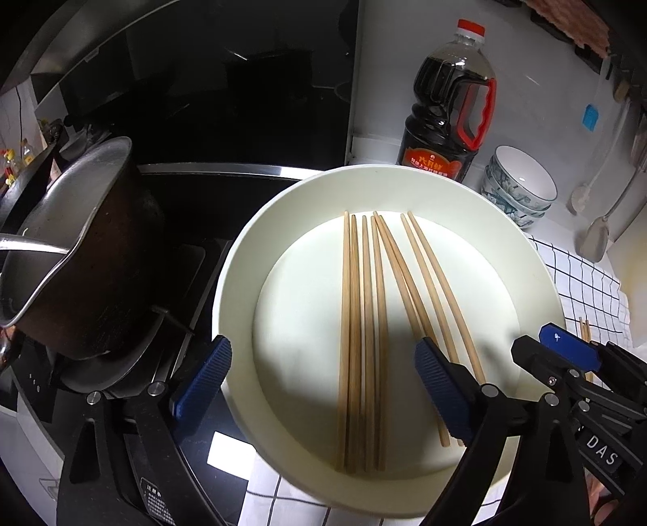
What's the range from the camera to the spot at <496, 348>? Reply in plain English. Around 18.8 centimetres.
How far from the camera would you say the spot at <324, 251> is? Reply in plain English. I'd say 23.9 centimetres.
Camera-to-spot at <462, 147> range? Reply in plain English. It's about 23.6 centimetres away.
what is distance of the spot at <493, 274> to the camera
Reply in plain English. It's 23.3 centimetres away.
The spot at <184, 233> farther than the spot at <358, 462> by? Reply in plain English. 13.9 centimetres more distance.
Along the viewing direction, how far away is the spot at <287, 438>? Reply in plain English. 14.4 centimetres, roughly.
